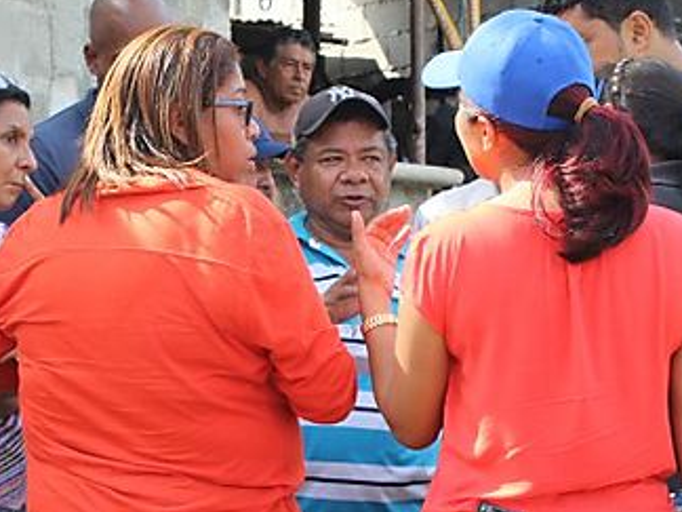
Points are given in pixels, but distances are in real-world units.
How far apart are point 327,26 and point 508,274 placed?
9.50 meters

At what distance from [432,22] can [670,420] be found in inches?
321

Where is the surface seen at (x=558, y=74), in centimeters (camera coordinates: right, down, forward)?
(35, -29, 314)

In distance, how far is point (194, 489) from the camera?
126 inches

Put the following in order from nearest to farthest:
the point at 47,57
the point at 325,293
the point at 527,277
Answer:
1. the point at 527,277
2. the point at 325,293
3. the point at 47,57

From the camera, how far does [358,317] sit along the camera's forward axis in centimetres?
393

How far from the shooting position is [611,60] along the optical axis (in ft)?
13.8

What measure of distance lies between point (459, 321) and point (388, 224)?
33.2 inches

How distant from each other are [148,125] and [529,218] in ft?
2.24

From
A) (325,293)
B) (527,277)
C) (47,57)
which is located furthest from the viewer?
(47,57)

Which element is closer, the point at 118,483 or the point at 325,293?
the point at 118,483

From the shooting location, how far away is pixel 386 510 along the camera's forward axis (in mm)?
4010

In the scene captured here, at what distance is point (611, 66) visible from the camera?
4057 millimetres

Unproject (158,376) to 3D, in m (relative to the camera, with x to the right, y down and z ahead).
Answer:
(-0.30, 0.20, 3.16)

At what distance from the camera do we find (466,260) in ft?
10.1

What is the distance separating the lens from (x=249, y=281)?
317cm

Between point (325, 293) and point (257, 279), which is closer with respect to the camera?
point (257, 279)

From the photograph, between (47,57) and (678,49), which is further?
(47,57)

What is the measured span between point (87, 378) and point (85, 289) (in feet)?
0.48

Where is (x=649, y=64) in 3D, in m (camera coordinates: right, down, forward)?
(0.58, -0.36, 3.65)

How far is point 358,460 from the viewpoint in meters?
3.99

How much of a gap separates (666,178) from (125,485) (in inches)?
47.2

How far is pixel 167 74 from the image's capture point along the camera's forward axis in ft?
10.8
